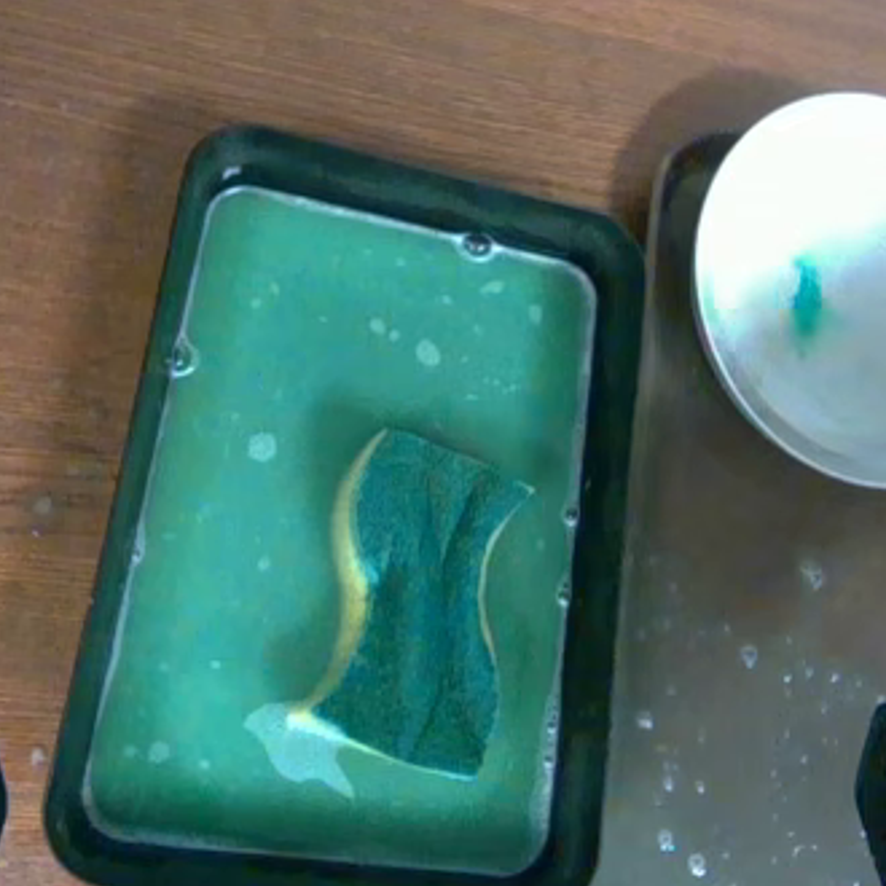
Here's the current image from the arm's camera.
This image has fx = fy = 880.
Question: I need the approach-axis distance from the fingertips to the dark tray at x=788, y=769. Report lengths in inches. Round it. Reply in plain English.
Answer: Ignoring sideways offset, the dark tray at x=788, y=769 is ahead of the fingertips along the gripper's axis by 8 inches.

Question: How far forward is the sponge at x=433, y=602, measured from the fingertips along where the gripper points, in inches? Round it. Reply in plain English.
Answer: The forward distance from the fingertips along the tool axis to the sponge at x=433, y=602 is 8 inches.

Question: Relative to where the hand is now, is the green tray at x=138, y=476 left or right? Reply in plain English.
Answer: To center on the green tray at x=138, y=476, the arm must translate left.

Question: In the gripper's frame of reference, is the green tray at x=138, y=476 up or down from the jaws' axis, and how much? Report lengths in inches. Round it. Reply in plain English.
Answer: For the arm to point straight at the green tray at x=138, y=476, its up/down shift in the end effector's frame is 3 inches down.

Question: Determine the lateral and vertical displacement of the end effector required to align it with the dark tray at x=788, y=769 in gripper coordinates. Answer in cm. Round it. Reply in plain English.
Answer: Aligning the claw with the dark tray at x=788, y=769 in gripper coordinates takes 15 centimetres right and 21 centimetres down.

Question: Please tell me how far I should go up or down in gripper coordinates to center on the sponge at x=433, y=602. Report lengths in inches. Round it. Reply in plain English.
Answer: For the arm to point straight at the sponge at x=433, y=602, its up/down shift in gripper coordinates is 5 inches down.

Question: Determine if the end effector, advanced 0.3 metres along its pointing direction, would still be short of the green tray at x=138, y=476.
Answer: nope

